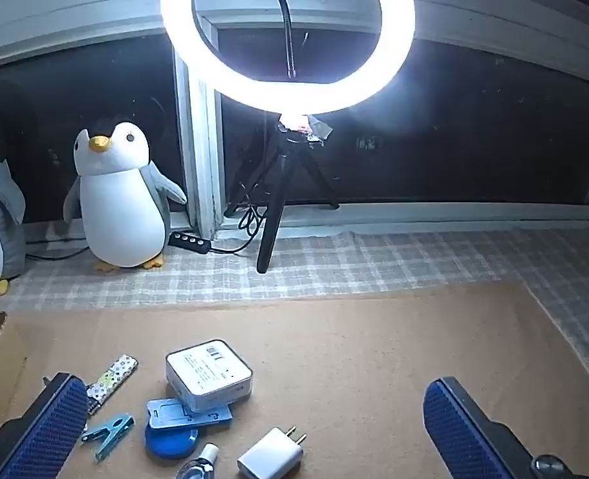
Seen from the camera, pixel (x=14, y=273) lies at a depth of 50.2cm.
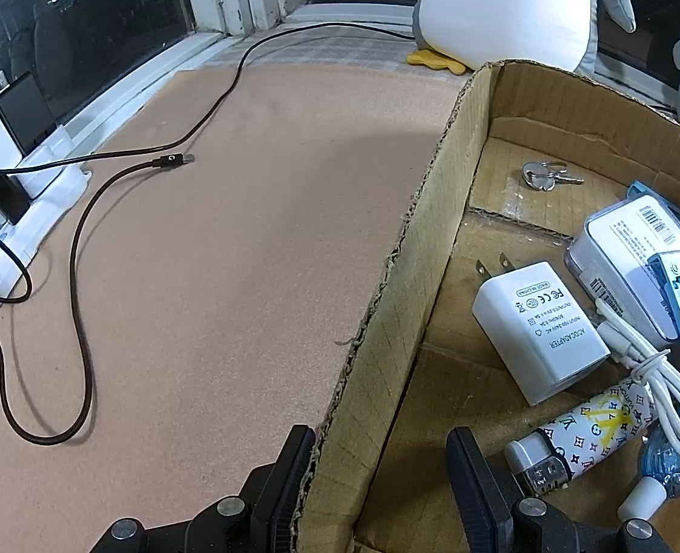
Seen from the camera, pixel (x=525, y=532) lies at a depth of 5.9cm.
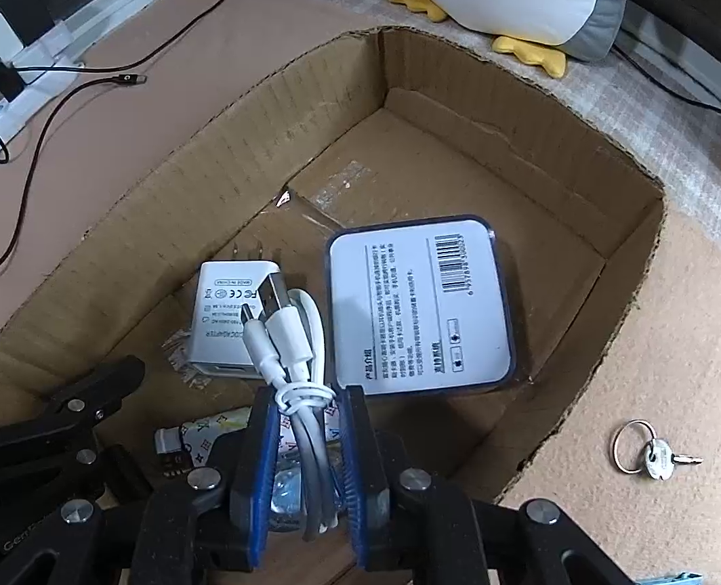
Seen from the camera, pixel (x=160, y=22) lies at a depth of 31.9cm.
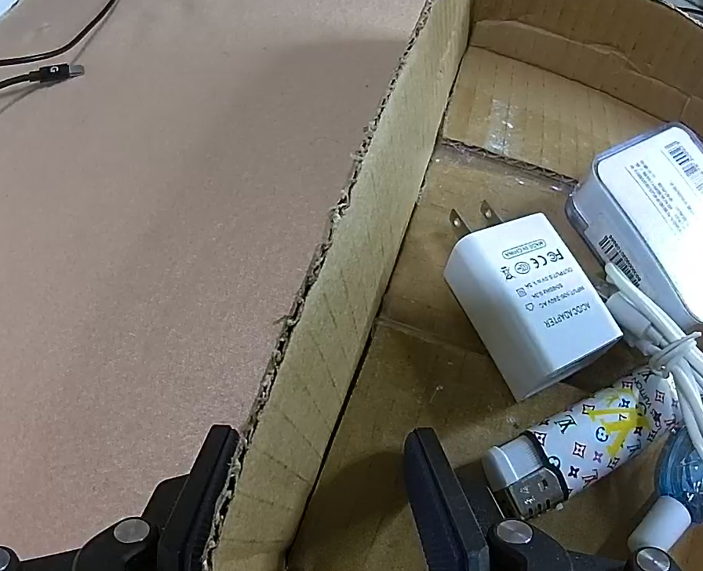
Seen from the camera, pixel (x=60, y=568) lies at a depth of 6.4cm.
